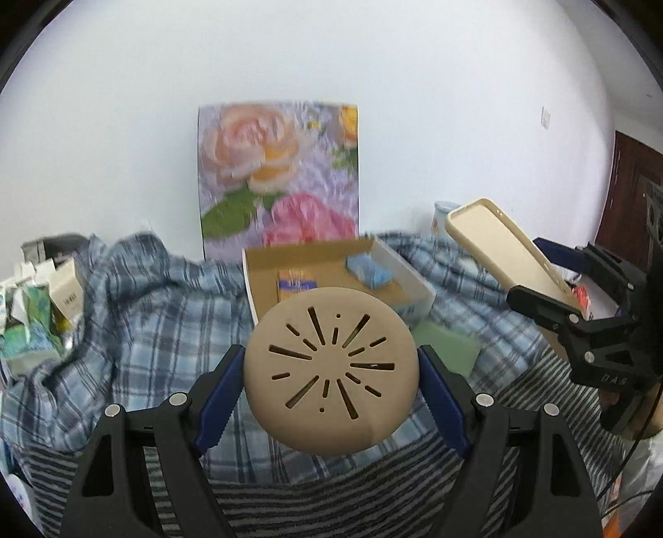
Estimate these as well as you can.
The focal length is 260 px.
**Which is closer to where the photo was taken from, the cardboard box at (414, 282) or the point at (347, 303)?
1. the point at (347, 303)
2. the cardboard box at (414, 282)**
1

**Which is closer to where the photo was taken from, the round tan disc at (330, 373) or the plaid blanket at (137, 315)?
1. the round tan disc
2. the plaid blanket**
1

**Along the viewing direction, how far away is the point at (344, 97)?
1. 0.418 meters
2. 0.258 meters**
1

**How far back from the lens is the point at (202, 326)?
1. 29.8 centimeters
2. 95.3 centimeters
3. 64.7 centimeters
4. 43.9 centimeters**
1

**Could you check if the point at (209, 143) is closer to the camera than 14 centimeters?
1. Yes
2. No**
2

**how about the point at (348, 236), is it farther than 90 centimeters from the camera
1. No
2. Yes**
1

